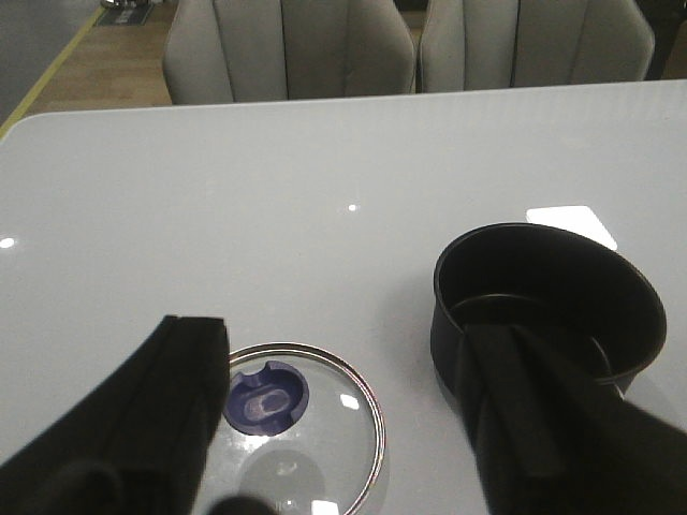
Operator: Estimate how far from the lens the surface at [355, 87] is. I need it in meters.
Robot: 1.100 meters
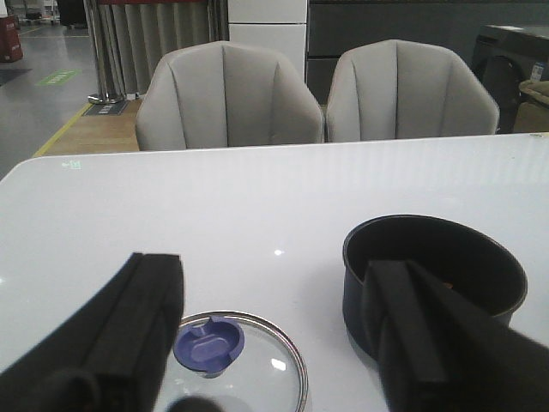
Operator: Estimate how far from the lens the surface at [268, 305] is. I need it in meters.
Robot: 0.483 meters
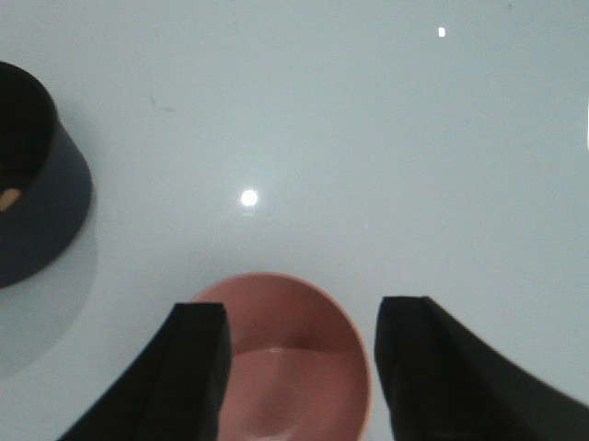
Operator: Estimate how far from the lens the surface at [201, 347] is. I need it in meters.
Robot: 0.092 meters
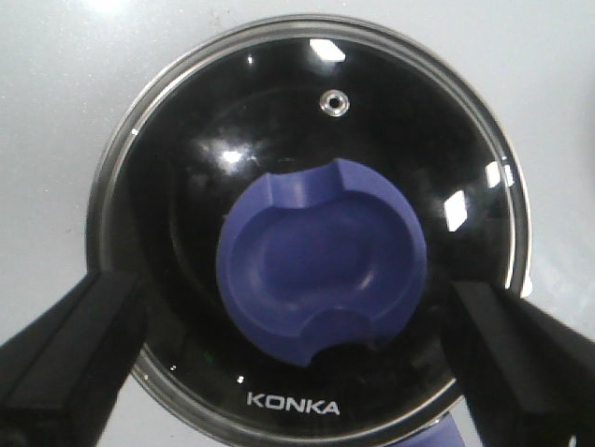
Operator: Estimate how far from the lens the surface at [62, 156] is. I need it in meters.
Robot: 0.262 meters
